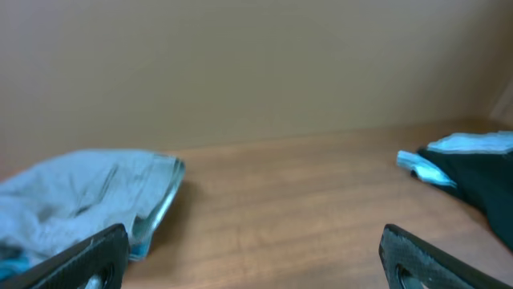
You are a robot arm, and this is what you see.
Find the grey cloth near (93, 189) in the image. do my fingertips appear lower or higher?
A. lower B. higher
A
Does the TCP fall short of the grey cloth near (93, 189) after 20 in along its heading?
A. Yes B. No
B
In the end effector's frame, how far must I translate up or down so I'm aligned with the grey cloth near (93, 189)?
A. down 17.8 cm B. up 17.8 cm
A
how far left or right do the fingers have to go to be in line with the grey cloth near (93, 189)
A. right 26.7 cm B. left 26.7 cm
B
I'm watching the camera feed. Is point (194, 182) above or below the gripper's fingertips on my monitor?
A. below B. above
B
